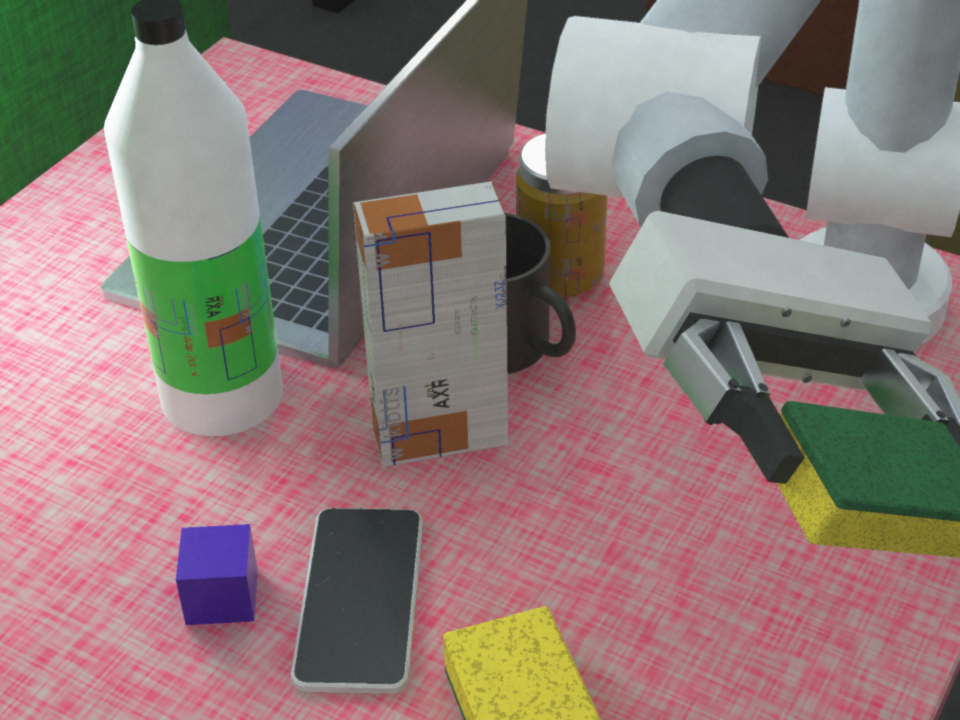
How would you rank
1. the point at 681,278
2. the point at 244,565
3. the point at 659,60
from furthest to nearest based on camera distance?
the point at 244,565, the point at 659,60, the point at 681,278

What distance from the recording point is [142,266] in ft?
3.44

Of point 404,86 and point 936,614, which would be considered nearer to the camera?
point 936,614

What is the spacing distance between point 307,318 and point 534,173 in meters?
0.20

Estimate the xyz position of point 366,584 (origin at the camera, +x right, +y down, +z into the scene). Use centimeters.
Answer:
(-7.1, 14.1, 101.9)

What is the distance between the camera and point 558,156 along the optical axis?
2.778 feet

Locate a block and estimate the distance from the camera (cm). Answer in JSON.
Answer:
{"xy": [217, 574], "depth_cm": 98.2}

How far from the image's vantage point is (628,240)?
1294 mm

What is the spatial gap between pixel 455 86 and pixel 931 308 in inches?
15.13

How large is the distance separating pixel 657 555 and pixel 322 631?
0.22 meters

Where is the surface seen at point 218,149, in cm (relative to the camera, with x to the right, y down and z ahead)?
(-16.0, -12.9, 99.0)

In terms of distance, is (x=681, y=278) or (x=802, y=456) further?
(x=681, y=278)

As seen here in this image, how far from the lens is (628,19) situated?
342.9cm

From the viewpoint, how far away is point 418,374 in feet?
3.48

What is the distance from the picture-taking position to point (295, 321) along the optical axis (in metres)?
1.21

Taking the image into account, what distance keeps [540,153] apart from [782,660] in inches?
16.47

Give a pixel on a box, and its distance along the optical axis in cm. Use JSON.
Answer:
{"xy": [435, 321], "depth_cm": 103.3}

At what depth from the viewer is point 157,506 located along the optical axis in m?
1.08

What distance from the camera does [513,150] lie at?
139.2cm
